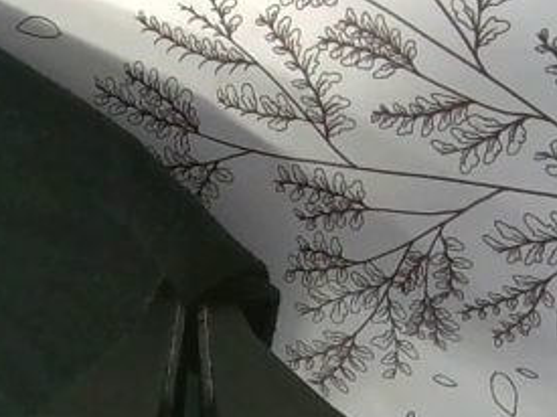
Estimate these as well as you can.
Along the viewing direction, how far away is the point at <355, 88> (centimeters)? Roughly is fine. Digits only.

14

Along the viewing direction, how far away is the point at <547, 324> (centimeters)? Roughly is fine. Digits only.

15

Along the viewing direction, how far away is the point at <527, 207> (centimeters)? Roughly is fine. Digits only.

14

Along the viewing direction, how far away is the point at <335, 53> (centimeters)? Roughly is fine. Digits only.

14

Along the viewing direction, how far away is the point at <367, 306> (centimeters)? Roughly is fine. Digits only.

16

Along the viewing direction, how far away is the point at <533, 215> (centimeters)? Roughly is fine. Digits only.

14

